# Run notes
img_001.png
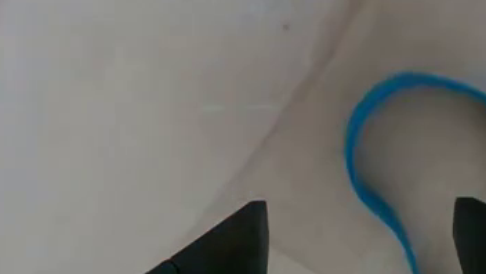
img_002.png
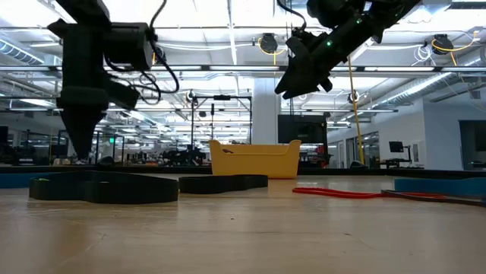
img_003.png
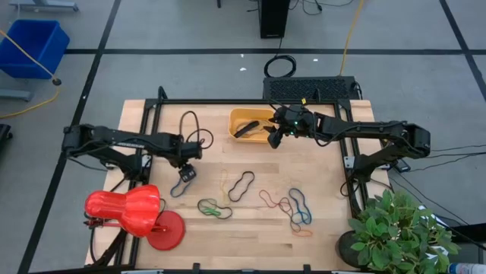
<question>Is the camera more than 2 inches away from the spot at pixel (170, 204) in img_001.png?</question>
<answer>Yep.</answer>
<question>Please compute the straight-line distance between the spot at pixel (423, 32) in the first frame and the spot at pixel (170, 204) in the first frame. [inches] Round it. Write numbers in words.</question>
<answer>Four inches.</answer>
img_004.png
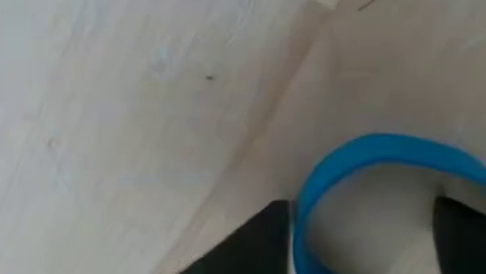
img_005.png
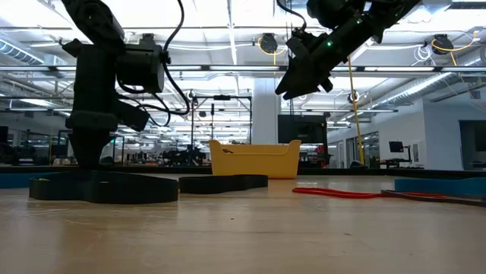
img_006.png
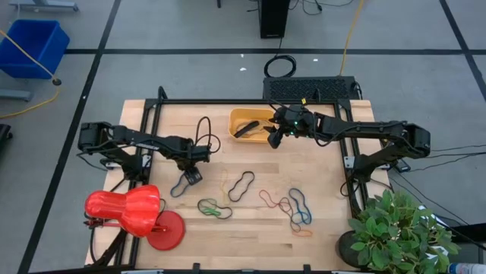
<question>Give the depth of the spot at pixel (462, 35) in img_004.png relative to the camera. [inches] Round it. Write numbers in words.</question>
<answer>Four inches.</answer>
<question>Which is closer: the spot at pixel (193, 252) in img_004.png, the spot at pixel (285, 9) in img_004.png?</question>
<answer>The spot at pixel (285, 9) in img_004.png.</answer>
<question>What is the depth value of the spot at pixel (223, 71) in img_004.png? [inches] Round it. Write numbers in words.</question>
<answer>Four inches.</answer>
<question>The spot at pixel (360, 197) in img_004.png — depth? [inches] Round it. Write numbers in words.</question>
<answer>Four inches.</answer>
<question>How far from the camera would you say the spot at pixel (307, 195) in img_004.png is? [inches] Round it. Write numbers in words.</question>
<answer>Four inches.</answer>
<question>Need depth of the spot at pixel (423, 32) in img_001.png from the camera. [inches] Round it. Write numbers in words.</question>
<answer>Five inches.</answer>
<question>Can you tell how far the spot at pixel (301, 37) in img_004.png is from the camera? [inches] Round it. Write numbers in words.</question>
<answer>Four inches.</answer>
